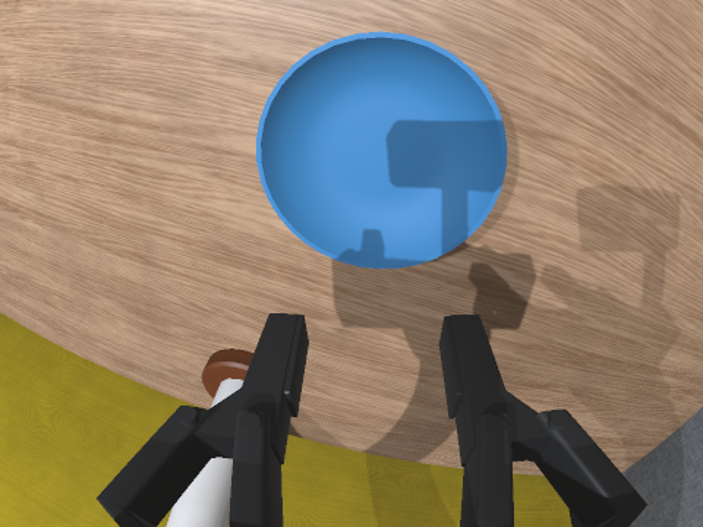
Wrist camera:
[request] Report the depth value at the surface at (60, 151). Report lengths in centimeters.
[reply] The surface at (60, 151) sits about 24.8 centimeters away.
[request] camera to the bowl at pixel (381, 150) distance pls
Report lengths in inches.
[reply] Maybe 8.8 inches.
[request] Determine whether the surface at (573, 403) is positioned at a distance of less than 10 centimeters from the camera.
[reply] nope
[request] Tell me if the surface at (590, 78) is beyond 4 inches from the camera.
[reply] yep
